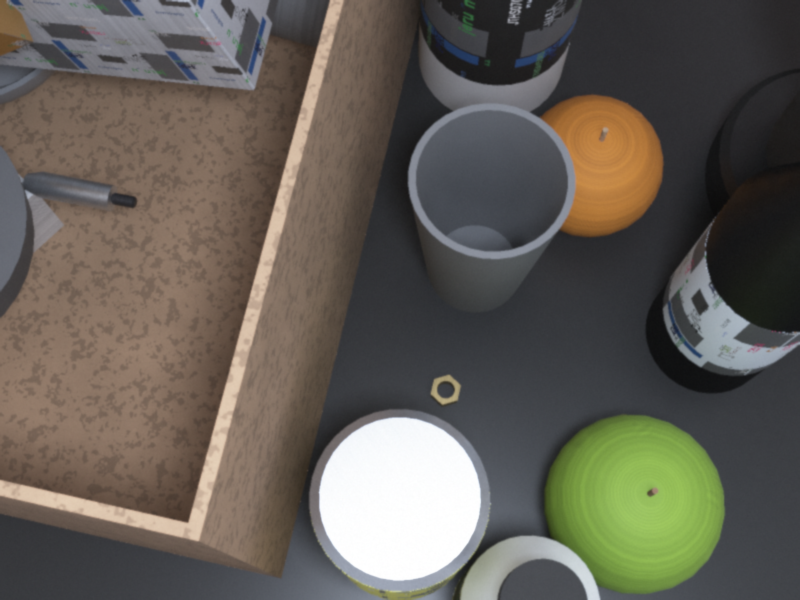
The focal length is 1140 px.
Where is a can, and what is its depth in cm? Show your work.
Position in the image: (399, 503)
Opposite edges: (335, 436), (463, 564)
Apparent size = √((463 − 335)² + (564 − 436)²) = 181 px
True size ≈ 6.5 cm
Distance from the camera = focal length × true size ÷ apparent size = 1140 × 6.5 ÷ 181 = 40.9 cm
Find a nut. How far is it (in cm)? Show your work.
Position in the image: (445, 381)
Opposite edges: (441, 406), (449, 375)
Apparent size = √((449 − 441)² + (406 − 375)²) = 32 px
True size ≈ 1.5 cm
Distance from the camera = focal length × true size ÷ apparent size = 1140 × 1.5 ÷ 32 = 53.4 cm
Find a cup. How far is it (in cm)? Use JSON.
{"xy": [487, 200], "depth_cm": 54.0}
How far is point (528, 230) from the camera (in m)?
0.53
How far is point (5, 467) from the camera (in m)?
0.54
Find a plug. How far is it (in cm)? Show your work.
Position in the image: (76, 191)
Opposite edges: (23, 181), (136, 202)
Apparent size = √((136 − 23)² + (202 − 181)²) = 115 px
True size ≈ 5.2 cm
Distance from the camera = focal length × true size ÷ apparent size = 1140 × 5.2 ÷ 115 = 51.5 cm
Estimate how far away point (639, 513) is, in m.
0.46
